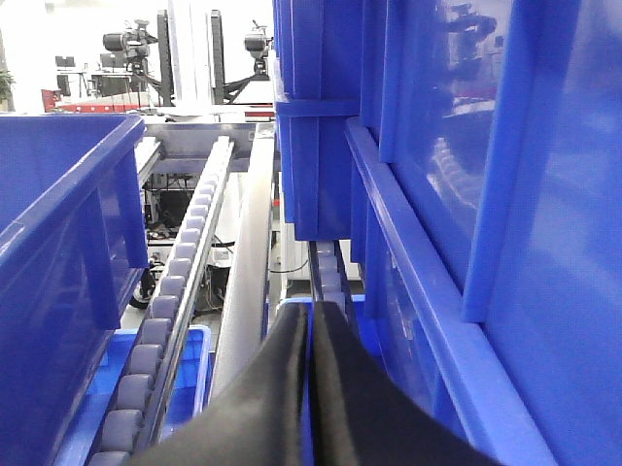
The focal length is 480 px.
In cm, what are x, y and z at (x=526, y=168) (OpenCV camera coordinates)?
(7.5, -1.7, 16.9)

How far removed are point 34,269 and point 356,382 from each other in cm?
27.3

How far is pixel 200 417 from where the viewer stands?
0.067 metres

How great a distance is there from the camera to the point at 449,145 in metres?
0.255

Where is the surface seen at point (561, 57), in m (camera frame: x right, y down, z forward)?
(0.075, -0.048, 0.146)

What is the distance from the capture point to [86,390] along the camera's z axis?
39.1cm

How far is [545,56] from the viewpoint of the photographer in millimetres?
154

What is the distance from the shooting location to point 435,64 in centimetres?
27.4

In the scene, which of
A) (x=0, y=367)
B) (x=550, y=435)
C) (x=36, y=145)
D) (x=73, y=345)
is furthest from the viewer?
(x=36, y=145)

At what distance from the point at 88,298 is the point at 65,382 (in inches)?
2.75

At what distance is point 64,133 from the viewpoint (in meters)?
0.481

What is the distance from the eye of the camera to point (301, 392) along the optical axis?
82 mm

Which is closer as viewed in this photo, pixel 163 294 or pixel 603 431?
pixel 603 431

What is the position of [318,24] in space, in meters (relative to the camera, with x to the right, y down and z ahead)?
(0.007, -0.194, 0.484)

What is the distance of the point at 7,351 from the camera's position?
26.4 centimetres

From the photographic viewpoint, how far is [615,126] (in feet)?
0.411

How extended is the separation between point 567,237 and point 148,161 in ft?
2.753

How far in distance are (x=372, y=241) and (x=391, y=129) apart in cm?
9.9

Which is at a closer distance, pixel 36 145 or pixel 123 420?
pixel 123 420

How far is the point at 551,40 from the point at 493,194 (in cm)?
5.7

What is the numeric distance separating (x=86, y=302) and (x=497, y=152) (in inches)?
13.29

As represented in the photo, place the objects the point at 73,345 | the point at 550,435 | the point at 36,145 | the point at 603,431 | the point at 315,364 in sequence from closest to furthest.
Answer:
the point at 315,364 → the point at 603,431 → the point at 550,435 → the point at 73,345 → the point at 36,145

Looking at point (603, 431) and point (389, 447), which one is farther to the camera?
point (603, 431)
